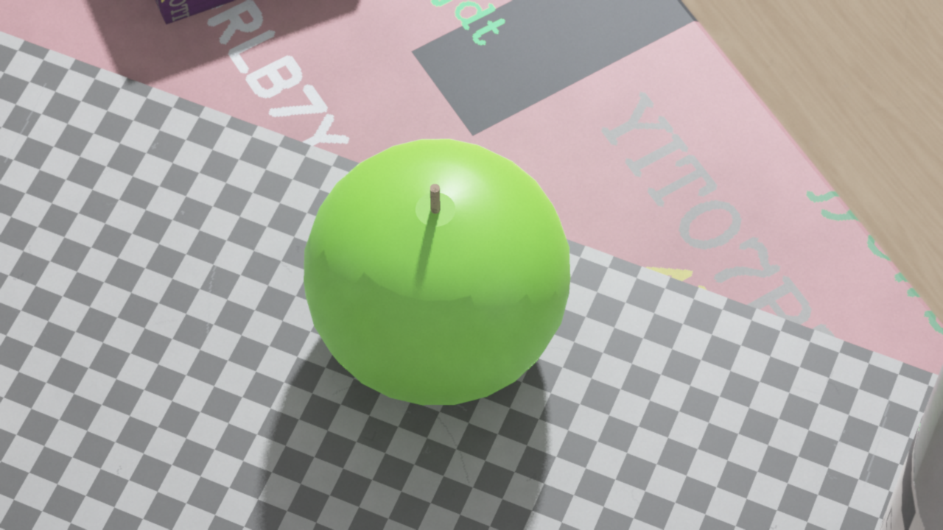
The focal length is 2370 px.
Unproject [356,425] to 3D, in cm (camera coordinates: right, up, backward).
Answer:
(-3.0, -4.2, -62.3)

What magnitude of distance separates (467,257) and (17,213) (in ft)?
0.483

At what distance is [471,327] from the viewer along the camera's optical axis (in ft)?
1.900

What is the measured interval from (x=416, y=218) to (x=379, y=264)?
0.047ft

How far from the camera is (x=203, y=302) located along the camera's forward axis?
0.641 meters

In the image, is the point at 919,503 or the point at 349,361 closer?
the point at 919,503

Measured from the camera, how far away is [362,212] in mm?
586

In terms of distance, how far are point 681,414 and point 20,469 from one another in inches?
6.84

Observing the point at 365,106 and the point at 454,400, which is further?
the point at 365,106

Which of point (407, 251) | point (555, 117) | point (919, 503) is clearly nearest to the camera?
point (919, 503)

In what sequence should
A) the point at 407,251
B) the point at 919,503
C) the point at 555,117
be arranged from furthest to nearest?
the point at 555,117, the point at 407,251, the point at 919,503

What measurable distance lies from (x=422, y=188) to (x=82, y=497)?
0.122 metres

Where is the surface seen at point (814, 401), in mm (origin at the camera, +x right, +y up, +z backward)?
(91, -36, -626)

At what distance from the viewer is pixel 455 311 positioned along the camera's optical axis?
577mm

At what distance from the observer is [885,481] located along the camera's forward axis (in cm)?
61.5

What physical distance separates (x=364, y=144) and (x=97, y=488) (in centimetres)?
12.6

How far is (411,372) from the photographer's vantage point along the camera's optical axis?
587 millimetres

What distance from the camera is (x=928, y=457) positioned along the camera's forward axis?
1.435 ft

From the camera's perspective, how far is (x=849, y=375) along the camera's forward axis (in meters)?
0.630

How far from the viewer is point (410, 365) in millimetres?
585

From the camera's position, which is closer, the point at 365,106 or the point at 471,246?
the point at 471,246

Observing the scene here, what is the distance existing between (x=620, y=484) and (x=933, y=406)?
0.614ft

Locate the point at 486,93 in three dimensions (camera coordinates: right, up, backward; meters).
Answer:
(0.004, 0.049, -0.676)
